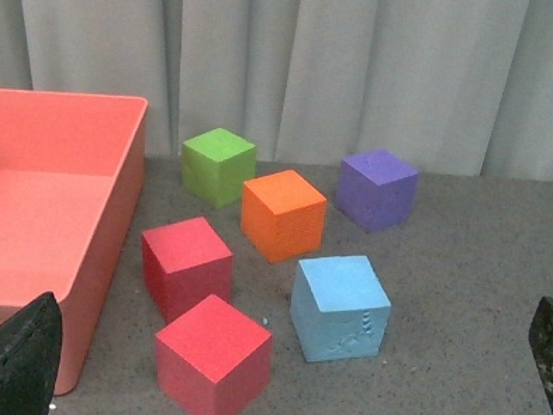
Q1. Where in the image can you see the embossed blue block? If it isn't there, say "n/a".
A1. (339, 310)

